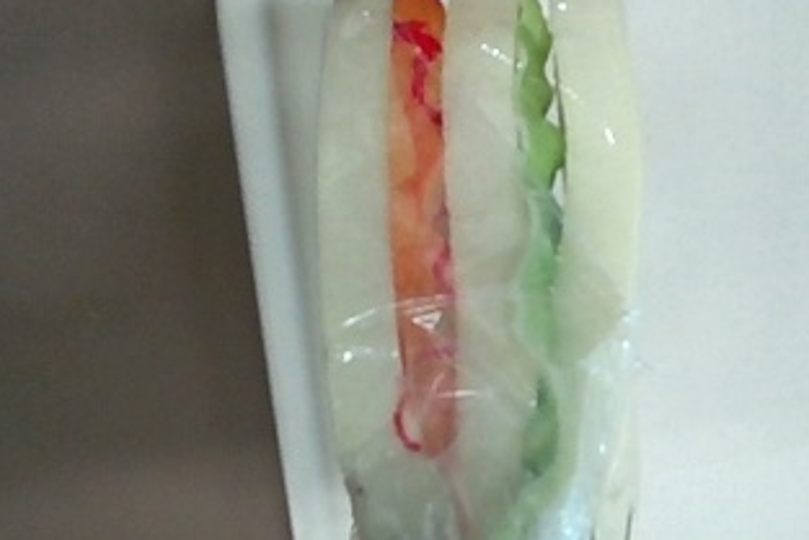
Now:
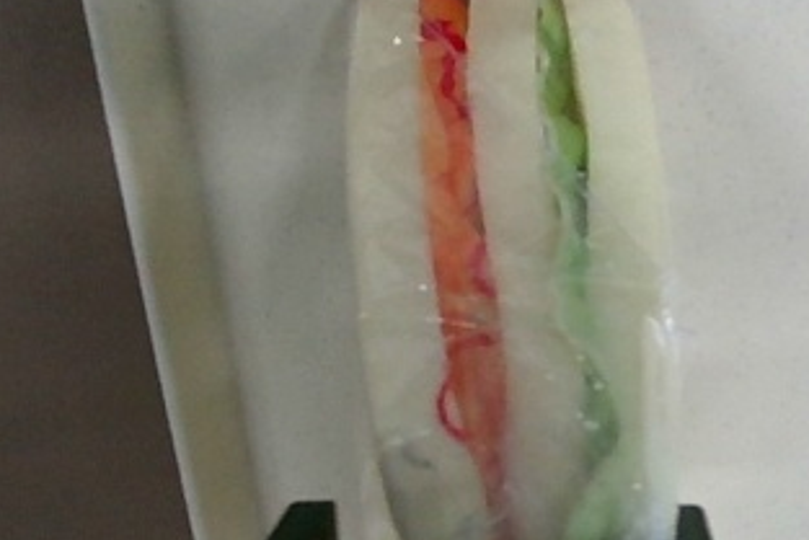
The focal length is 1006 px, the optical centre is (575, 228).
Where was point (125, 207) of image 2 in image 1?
[239, 202]
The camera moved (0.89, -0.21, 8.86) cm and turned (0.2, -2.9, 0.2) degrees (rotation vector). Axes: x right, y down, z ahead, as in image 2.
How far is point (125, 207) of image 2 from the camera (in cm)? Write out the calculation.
Same point in image 1: (239, 202)
Lens distortion: small
Corrected for the turn = (239, 202) rotated by (-0.2, 2.9, -0.2) degrees = (295, 207)
Disparity in x = 295 − 125 = 170 px
Pixels from centre = 295 − 575 = -280 px
Depth = (focal length × move right − pixels from centre × move ahead) ÷ disparity = (1006 × 0.89 − (-280) × 8.86) ÷ 170 = (895.34 − (-2480.8)) ÷ 170 = 3376.14 ÷ 170 = 19.9 cm
